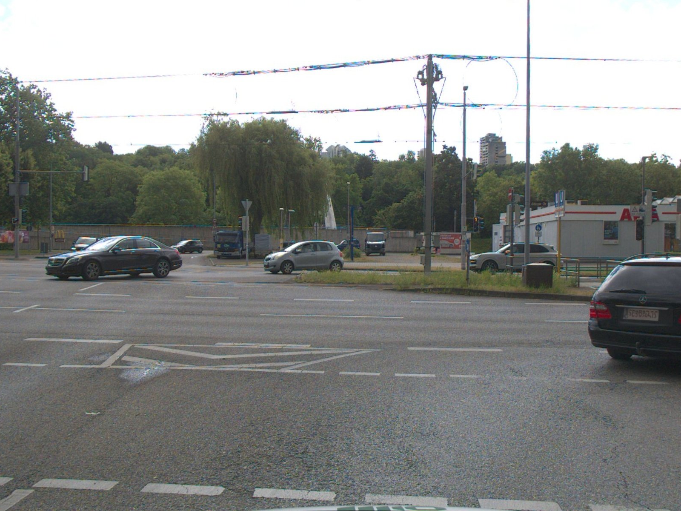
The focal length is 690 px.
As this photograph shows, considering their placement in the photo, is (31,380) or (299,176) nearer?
(31,380)

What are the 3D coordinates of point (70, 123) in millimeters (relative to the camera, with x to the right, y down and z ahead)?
(-26692, -12455, 68599)

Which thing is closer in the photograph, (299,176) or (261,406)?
(261,406)

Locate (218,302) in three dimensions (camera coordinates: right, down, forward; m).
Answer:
(-2.98, 1.11, 16.88)

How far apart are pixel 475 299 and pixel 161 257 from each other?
510 inches

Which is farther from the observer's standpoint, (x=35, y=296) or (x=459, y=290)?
(x=459, y=290)

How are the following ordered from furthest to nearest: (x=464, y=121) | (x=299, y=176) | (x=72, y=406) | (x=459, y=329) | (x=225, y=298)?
(x=299, y=176) → (x=464, y=121) → (x=225, y=298) → (x=459, y=329) → (x=72, y=406)

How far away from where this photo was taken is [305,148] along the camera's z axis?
77.8m

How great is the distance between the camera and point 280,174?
2709 inches

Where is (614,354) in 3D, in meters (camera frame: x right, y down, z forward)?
(3.73, 1.29, 9.29)

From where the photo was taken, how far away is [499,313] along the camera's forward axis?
15515 millimetres

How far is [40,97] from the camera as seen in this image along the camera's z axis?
66.1 metres

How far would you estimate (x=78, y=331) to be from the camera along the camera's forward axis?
11978mm

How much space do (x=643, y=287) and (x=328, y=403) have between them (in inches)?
186

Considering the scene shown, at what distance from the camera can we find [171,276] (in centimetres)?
2675

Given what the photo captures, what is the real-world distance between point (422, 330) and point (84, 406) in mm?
7033

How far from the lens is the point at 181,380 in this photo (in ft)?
25.7

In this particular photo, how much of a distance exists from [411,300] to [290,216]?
52518 mm

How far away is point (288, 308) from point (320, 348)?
5673 mm

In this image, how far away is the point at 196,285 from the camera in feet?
73.3

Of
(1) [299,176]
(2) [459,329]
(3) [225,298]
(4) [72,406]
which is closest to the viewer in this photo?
(4) [72,406]

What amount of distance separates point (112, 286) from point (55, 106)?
5910cm

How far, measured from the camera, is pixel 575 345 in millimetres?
11097
